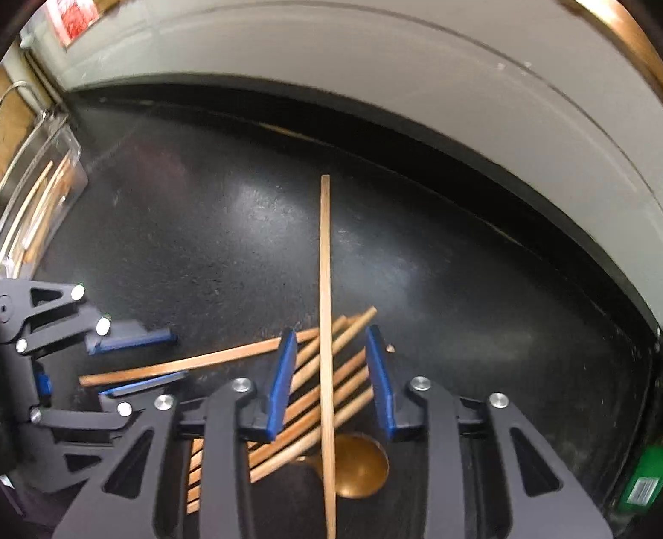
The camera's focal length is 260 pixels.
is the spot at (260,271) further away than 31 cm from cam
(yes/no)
no
